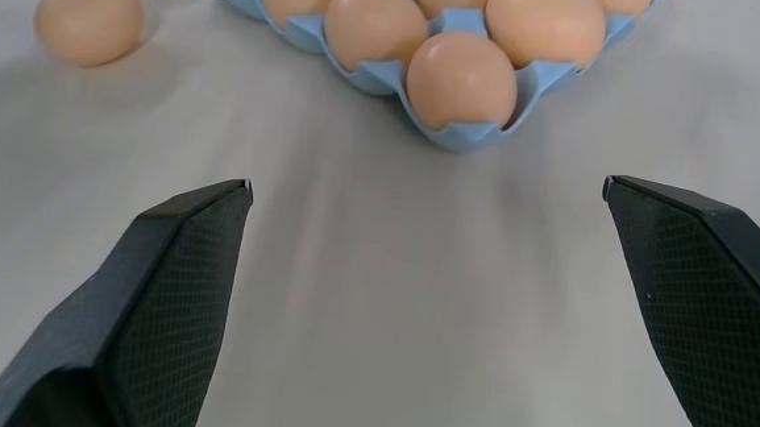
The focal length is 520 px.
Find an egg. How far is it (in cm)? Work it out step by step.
Pixel: (542, 15)
Endpoints: (486, 17), (604, 19)
Size in pixels = √((604 - 486)² + (19 - 17)²) = 118 px
Real size ≈ 4.7 cm
Distance from the camera = focal length · real size / size in pixels = 520 · 4.7 / 118 = 20.7 cm
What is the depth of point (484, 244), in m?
0.182
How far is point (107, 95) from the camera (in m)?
0.249
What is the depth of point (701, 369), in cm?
7.2
